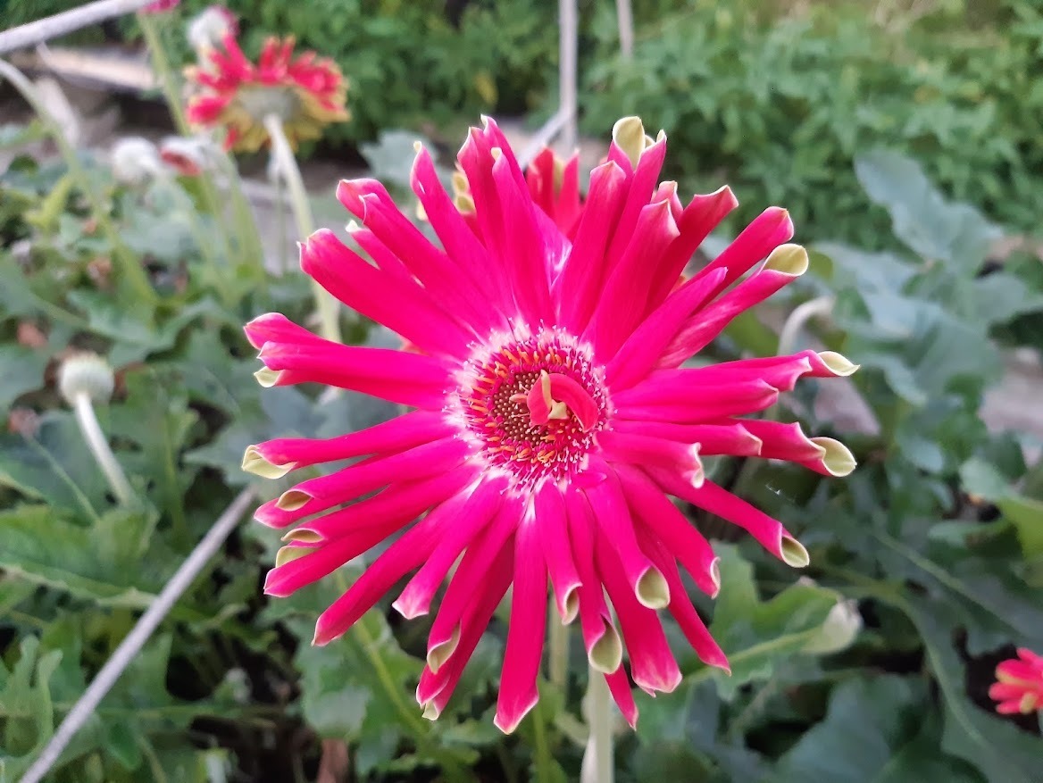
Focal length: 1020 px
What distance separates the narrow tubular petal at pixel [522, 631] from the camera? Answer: The depth is 155 millimeters.
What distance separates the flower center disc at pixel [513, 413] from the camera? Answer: The depth is 178 millimeters.
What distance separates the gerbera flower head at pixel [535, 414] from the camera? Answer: The depth is 160 millimeters.
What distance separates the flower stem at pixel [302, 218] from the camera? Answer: The depth is 283 millimeters.
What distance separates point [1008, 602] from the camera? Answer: The depth is 257 millimeters.
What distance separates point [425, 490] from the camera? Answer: The depth is 165 millimeters.
